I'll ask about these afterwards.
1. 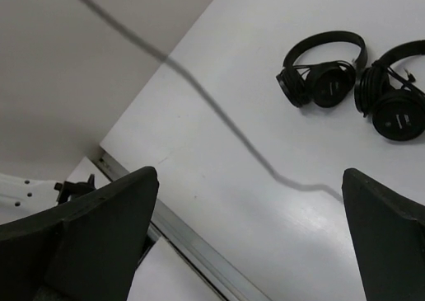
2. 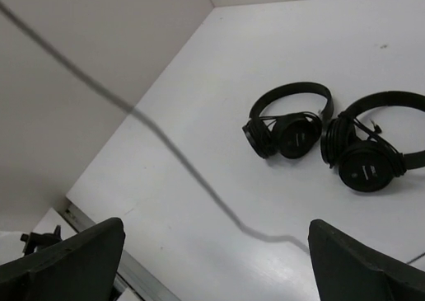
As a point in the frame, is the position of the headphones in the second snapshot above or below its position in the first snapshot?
Below
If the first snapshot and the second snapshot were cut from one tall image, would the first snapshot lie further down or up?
Down
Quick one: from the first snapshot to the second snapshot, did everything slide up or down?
Down
